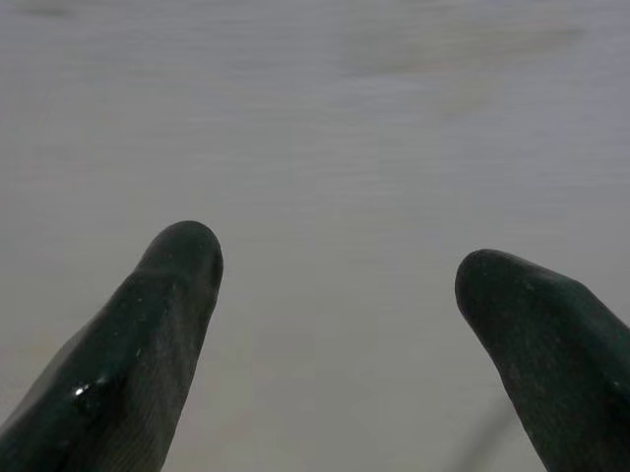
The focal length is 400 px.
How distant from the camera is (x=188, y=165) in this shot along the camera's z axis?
204mm

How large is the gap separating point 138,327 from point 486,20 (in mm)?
188

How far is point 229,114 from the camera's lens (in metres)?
0.191

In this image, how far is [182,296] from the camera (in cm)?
7.3

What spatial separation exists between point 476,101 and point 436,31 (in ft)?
0.133

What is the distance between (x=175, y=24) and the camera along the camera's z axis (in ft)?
0.550

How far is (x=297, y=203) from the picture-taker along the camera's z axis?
221mm

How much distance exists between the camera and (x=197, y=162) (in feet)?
0.667

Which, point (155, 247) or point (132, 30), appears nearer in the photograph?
point (155, 247)

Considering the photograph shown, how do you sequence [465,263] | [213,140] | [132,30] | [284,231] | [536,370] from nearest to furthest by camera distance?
[536,370] < [465,263] < [132,30] < [213,140] < [284,231]

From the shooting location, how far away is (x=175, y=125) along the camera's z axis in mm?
192

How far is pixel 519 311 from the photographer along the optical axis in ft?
0.253

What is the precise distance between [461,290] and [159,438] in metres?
0.075

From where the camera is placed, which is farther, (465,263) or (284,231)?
(284,231)

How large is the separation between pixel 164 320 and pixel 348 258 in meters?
0.184

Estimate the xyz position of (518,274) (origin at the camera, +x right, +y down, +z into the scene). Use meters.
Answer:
(0.041, 0.009, 0.081)

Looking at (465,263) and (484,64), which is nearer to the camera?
(465,263)

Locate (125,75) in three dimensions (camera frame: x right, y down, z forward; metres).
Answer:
(-0.084, -0.068, 0.177)

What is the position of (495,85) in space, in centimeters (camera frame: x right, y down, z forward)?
(8.6, -7.0, 19.3)

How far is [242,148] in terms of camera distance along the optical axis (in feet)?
0.661

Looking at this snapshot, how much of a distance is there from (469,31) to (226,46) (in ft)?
0.353

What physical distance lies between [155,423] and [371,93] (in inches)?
6.57

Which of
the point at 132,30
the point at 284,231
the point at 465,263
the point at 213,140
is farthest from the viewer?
the point at 284,231
